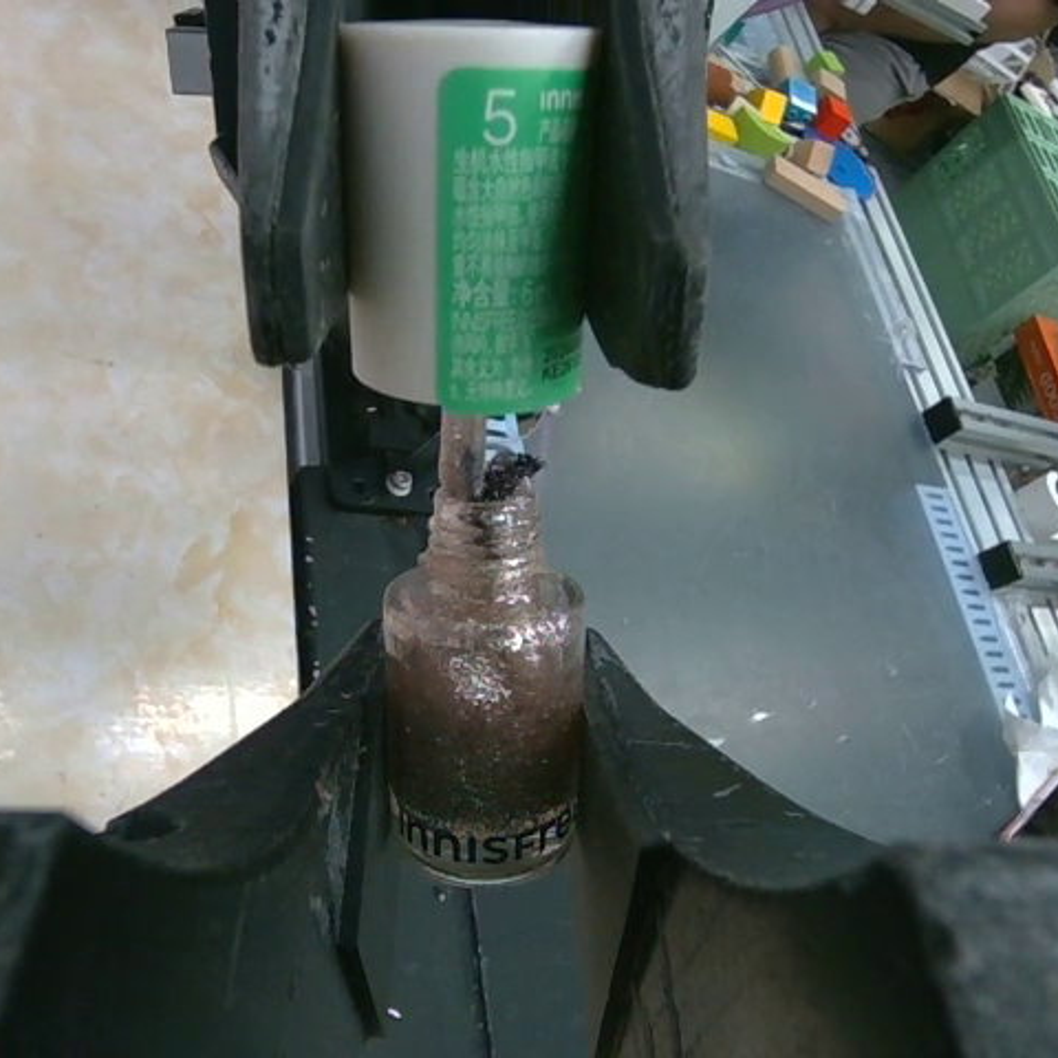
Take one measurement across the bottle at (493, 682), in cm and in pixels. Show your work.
Real size ≈ 2.3 cm
Endpoints: (386, 682), (583, 682)
Apparent size = 583 − 386 = 197 px
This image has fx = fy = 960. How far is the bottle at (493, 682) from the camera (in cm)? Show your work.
Distance from the camera = focal length × real size / apparent size = 960 × 2.3 / 197 = 11.2 cm
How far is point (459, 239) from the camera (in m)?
0.081
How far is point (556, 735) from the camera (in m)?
0.110
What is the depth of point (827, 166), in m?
0.848
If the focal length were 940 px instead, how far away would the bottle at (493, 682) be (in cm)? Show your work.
Distance from the camera = focal length × real size / apparent size = 940 × 2.3 / 197 = 11.0 cm
